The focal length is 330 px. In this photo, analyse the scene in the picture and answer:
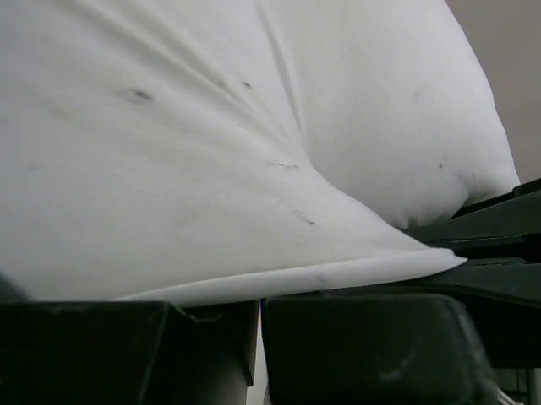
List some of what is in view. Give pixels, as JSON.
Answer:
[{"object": "pillow", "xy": [211, 152]}]

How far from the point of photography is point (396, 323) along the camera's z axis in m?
0.032

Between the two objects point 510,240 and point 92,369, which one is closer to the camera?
point 92,369

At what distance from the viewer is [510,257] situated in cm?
11.4

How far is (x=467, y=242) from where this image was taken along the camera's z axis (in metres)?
0.115

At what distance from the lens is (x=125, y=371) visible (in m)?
0.030

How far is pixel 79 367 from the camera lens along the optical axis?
30mm

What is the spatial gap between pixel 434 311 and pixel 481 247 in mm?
99

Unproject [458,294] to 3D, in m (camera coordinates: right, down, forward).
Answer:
(0.059, 0.028, 0.104)

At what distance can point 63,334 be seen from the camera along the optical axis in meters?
0.032

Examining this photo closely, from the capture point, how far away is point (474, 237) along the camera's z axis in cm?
11.7

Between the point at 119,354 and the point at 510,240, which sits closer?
the point at 119,354

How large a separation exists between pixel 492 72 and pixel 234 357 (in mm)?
583

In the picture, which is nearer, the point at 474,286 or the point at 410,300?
the point at 410,300

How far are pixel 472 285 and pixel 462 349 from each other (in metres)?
0.085

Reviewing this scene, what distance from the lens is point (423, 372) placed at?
0.097 ft

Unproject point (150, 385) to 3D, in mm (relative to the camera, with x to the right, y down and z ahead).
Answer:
(-13, 18, 34)

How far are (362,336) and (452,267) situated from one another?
0.302 ft
